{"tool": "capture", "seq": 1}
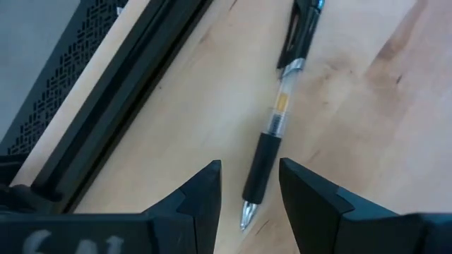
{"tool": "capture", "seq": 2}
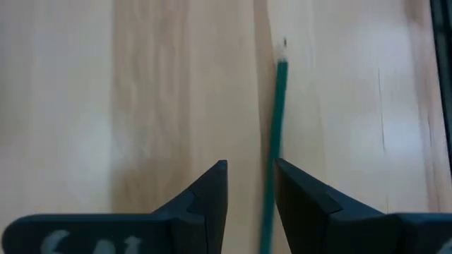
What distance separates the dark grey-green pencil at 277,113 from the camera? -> 15.4 centimeters
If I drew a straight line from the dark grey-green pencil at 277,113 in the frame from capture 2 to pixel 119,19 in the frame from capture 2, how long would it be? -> 12.1 centimeters
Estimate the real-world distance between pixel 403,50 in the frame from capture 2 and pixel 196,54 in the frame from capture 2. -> 15.9 centimeters
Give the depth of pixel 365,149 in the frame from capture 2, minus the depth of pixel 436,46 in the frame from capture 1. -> 4.8 centimeters
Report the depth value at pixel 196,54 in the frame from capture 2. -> 15.2 centimeters
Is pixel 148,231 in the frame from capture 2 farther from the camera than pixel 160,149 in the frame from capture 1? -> no
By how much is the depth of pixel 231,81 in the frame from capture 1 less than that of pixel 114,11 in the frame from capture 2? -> 2.1 centimeters
